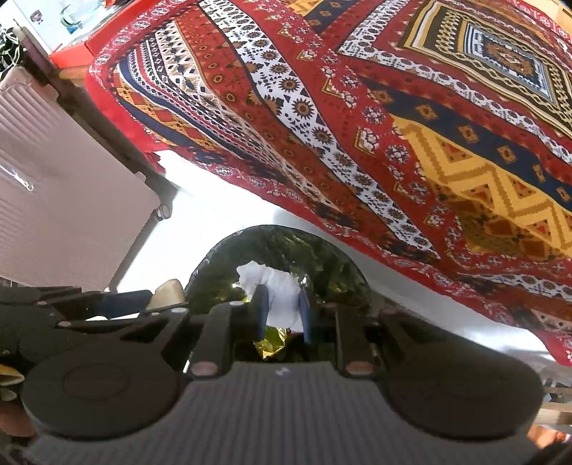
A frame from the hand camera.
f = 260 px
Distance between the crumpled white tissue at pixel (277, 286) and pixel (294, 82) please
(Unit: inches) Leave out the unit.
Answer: 5.8
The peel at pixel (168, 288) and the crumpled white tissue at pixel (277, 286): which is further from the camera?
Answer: peel
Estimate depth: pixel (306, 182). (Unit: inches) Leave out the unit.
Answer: 10.2
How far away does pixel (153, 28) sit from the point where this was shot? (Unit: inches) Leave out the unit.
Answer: 10.5
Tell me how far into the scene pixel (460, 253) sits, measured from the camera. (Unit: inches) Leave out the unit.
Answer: 7.8
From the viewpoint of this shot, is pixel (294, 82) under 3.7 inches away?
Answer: no
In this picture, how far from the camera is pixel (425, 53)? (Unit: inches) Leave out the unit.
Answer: 6.7
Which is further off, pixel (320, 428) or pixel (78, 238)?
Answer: pixel (78, 238)
